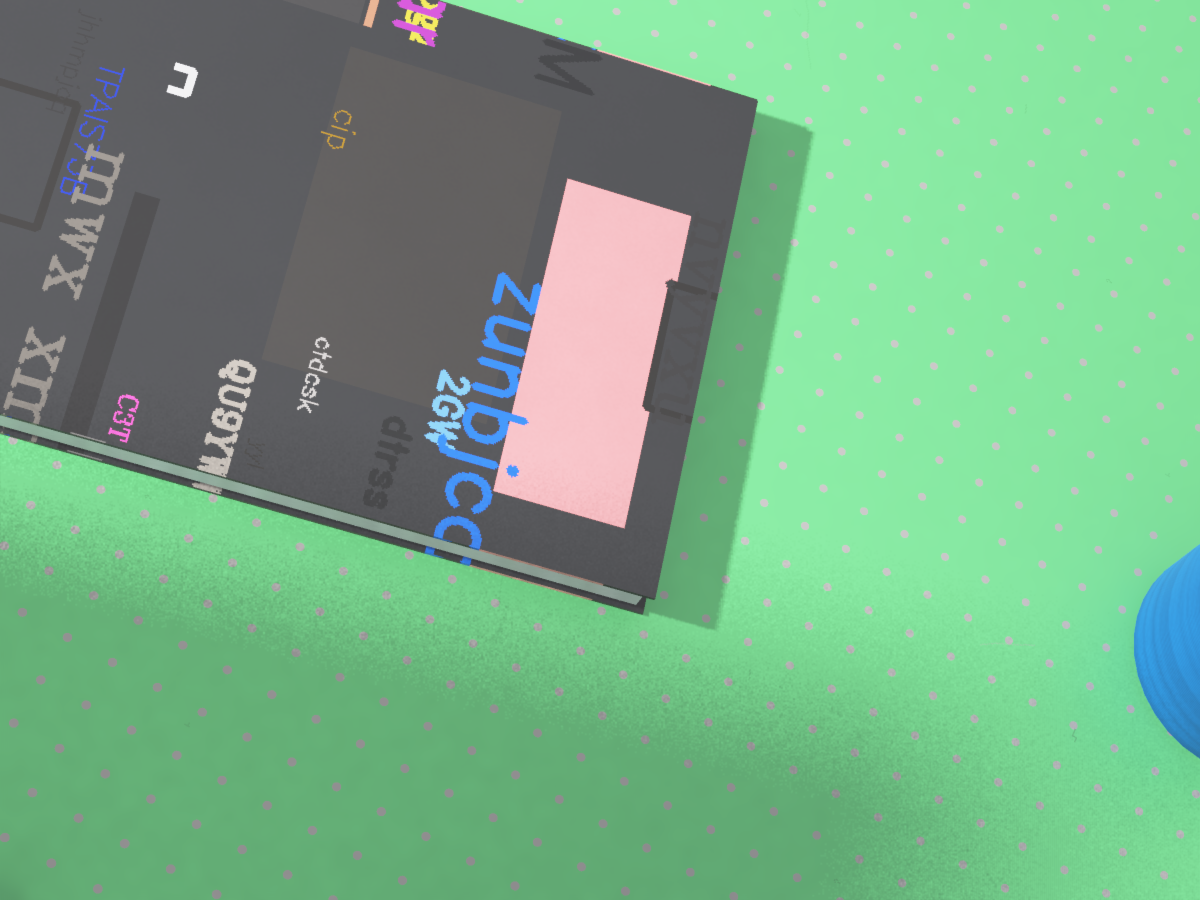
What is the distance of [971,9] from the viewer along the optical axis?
0.667 m

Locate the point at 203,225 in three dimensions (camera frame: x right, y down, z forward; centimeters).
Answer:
(-8.6, -4.9, 58.2)

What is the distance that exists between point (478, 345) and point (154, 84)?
0.302 ft

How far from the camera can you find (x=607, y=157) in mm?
613

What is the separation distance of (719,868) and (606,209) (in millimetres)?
150

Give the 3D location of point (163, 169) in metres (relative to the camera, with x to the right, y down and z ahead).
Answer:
(-0.095, -0.061, 0.585)

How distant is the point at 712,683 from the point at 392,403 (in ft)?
0.302

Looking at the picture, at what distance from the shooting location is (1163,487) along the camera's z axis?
0.629 m

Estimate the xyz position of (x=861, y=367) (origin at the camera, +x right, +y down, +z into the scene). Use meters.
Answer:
(0.060, -0.019, 0.622)

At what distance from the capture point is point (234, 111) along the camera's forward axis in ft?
1.950

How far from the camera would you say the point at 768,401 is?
612 mm

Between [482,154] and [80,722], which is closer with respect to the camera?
[80,722]

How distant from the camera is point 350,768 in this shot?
0.557 meters

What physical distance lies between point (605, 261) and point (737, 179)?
0.131 ft

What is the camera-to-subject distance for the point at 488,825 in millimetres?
560

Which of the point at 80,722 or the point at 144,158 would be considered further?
the point at 144,158

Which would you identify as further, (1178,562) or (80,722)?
(1178,562)

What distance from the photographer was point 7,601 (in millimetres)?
553

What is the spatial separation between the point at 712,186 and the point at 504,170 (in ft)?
0.160

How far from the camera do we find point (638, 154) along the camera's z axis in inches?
24.22

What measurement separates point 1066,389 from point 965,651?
0.239 feet
